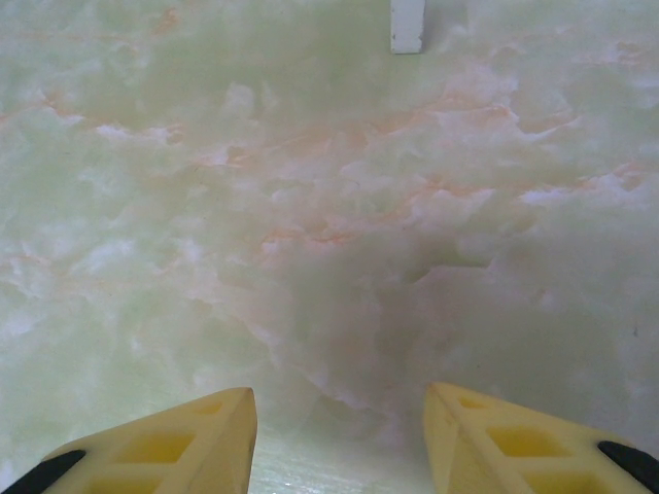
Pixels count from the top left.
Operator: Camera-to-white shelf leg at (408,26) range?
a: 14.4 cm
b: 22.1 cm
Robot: a
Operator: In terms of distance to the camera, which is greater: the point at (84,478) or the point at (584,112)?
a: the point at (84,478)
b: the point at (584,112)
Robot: b
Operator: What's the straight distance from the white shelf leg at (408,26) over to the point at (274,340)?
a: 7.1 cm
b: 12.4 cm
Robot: b
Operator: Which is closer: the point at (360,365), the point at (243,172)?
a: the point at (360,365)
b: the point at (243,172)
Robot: a
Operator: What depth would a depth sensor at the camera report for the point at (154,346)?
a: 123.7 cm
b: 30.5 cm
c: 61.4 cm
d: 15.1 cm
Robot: d
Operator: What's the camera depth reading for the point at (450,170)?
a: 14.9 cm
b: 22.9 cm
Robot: a
